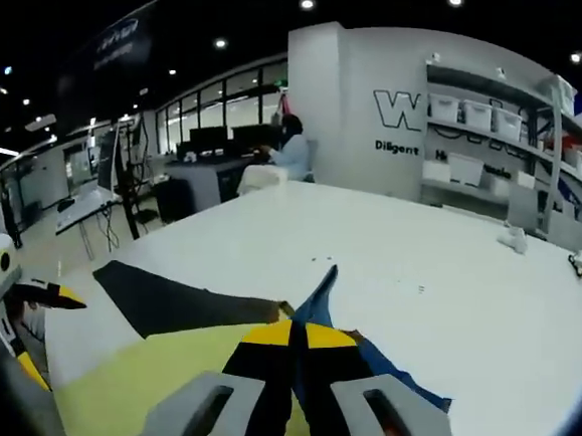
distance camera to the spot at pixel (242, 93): 367.7 cm
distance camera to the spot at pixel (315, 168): 258.1 cm
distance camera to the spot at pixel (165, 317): 27.4 cm
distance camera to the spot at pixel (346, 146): 249.6 cm
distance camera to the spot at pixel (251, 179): 210.5 cm
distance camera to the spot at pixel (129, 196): 69.8 cm
